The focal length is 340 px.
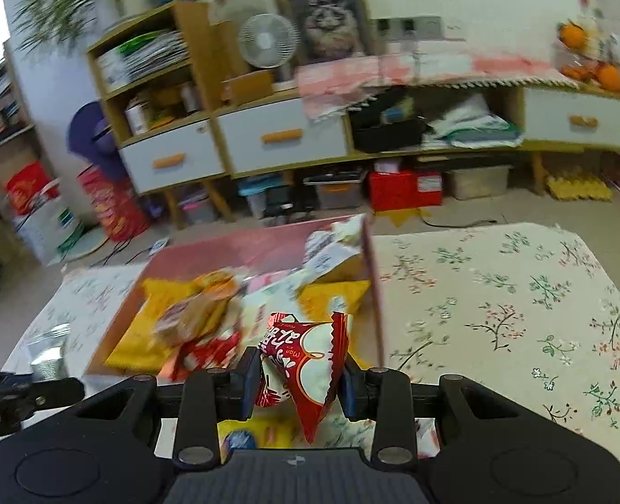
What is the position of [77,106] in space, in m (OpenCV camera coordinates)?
(-1.050, -0.692, 1.188)

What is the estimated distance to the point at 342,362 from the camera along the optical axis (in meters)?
0.11

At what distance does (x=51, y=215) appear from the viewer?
1262 millimetres

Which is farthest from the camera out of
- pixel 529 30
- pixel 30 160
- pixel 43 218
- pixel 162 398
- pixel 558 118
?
pixel 30 160

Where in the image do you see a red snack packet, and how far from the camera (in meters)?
(305, 358), 0.115 meters

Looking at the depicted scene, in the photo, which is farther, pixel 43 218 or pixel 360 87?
pixel 43 218

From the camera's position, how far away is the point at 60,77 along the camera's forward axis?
1.10 metres

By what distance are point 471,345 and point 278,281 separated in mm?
167

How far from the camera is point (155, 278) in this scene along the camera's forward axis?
36.6cm

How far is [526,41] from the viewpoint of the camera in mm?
857

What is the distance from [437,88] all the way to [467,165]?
0.25 m

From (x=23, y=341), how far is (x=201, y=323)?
0.37m

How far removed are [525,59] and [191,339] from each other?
3.677ft

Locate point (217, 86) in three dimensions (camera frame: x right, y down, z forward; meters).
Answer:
(-0.284, -0.526, 0.957)

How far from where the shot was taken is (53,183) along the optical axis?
123.5cm

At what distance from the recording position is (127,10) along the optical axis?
2.541 ft

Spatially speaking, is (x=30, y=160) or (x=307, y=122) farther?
(x=30, y=160)

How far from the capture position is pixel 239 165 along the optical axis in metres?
1.03
